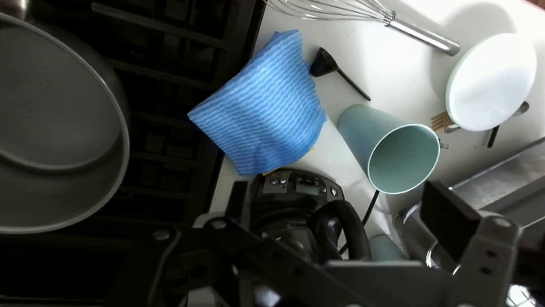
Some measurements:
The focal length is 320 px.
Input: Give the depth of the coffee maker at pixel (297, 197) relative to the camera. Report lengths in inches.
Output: 18.3
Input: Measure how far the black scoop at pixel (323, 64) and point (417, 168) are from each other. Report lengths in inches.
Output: 6.7
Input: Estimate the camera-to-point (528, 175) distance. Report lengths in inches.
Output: 19.2
